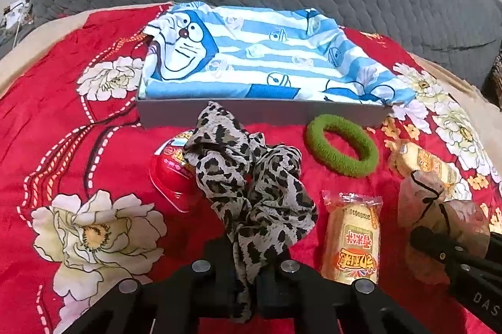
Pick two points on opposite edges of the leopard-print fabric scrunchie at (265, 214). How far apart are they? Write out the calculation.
Physical size ~ 3.8 cm
Edge pixels: (217, 214), (303, 187)
Size in the image = sqrt((303 - 217)**2 + (214 - 187)**2) = 90 px
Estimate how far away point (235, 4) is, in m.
0.536
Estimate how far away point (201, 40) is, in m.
0.345
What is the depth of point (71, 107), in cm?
20.9
